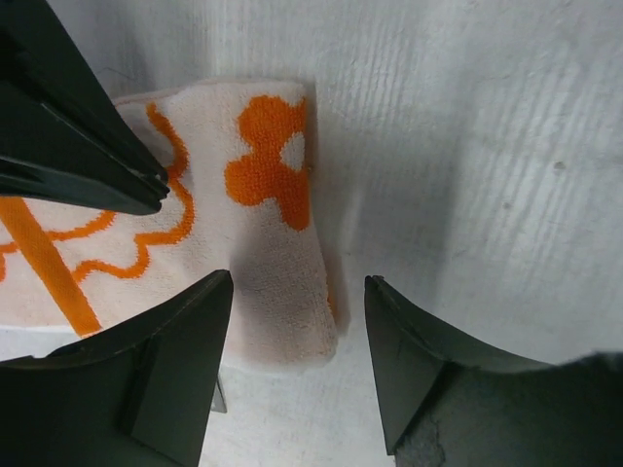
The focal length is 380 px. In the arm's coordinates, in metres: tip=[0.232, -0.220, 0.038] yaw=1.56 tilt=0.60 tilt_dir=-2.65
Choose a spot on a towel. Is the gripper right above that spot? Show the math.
Towel: pixel (83, 269)
Going straight down, the gripper lands at: (302, 274)
Error right in the image ≈ -0.120 m
Error up in the image ≈ -0.016 m
Image right, in the arm's axes = (cos(yaw), sin(yaw)) = (cos(1.56), sin(1.56)) = (0.011, 1.000)
Image up, in the arm's axes = (-sin(yaw), cos(yaw)) = (-1.000, 0.011)
Move = error right × image right + error up × image up = -0.120 × (0.011, 1.000) + (-0.016) × (-1.000, 0.011) = (0.015, -0.120) m
Goal = tip + move = (0.232, -0.220) + (0.015, -0.120) = (0.247, -0.340) m
Distance to move = √(0.015² + (-0.120)²) = 0.121 m
Lined up (within 0.02 m)? 0.121 ≥ 0.02, so no
